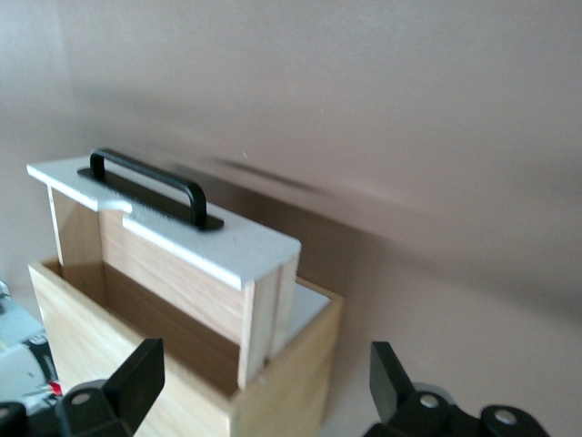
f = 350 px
### how far in front of the tool tip is the handle at [196, 218], along the approach
Report lengths in cm.
14.1 centimeters

### to point at the handle at [196, 218] how must the gripper move in left right and up down
Report lengths in cm.
left 7.0 centimeters and up 4.5 centimeters

### Robot self-check: advance 16 centimeters in gripper direction; still short of the box at [249, 334]? Yes or no?
no

